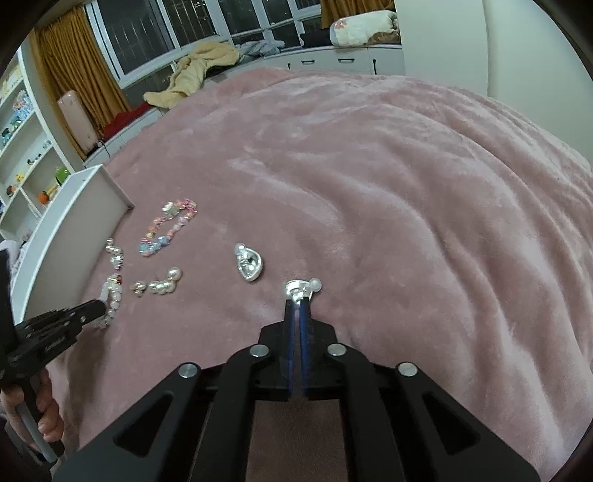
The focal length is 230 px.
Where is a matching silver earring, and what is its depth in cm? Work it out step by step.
Location: (250, 263)
Opposite edges: (237, 266), (260, 255)
Size in pixels = √((260 − 237)² + (266 − 255)²) = 25 px
Physical size ≈ 1.9 cm
Depth = focal length × physical size ÷ size in pixels = 230 × 1.9 ÷ 25 = 17.5 cm
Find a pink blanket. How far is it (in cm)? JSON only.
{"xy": [407, 185], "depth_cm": 16.7}
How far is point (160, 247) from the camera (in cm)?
21.9
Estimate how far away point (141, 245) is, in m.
0.229
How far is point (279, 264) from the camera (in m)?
0.164
